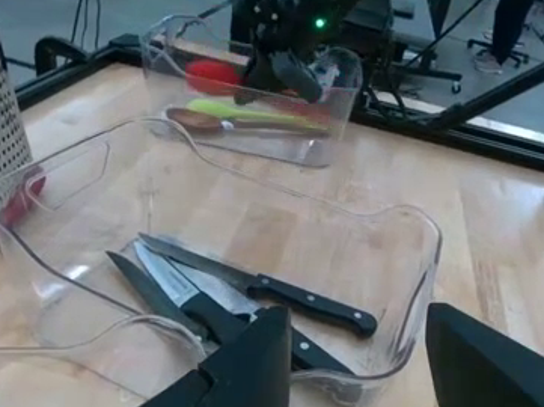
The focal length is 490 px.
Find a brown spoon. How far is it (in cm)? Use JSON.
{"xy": [201, 124], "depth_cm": 58.6}
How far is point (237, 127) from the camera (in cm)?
57.8
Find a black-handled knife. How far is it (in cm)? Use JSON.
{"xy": [261, 285], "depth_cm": 37.8}
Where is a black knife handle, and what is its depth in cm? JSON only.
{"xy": [327, 311], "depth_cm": 36.9}
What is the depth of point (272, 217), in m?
0.480
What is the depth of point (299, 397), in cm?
31.5
